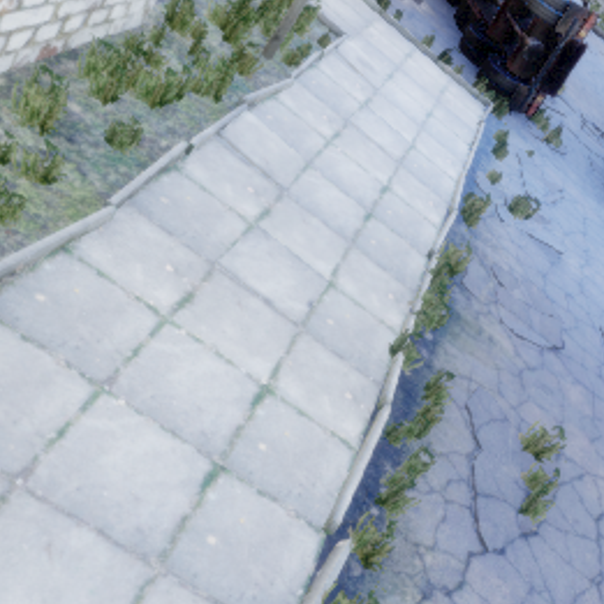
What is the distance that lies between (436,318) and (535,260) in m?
4.36

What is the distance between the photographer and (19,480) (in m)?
4.90

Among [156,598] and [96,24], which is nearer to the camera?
[156,598]

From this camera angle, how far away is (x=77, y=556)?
4.74m

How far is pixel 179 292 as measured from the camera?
6832 millimetres

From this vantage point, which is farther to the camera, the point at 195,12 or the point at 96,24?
the point at 195,12

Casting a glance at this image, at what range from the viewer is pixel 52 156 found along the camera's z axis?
7.19 meters

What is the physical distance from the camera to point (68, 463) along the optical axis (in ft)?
16.9

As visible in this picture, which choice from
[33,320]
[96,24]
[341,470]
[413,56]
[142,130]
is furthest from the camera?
[413,56]

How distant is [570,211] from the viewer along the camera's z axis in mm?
14993

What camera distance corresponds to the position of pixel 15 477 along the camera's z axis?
16.1 ft

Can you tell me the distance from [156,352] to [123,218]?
1.54 meters

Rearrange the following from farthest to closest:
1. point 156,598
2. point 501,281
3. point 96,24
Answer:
point 501,281
point 96,24
point 156,598

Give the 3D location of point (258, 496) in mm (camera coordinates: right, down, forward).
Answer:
(-290, 1484, 5726)

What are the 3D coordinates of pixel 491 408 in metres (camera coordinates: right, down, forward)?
(2.18, 1.21, 8.11)

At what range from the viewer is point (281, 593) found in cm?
524

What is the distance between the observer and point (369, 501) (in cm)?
628

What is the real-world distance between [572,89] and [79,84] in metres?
20.4

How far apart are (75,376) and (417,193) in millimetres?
6810

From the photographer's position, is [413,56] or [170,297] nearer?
[170,297]

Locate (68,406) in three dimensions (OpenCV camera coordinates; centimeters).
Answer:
(-154, 73, 545)

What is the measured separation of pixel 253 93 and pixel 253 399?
5.00 m

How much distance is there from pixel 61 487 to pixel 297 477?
5.97ft
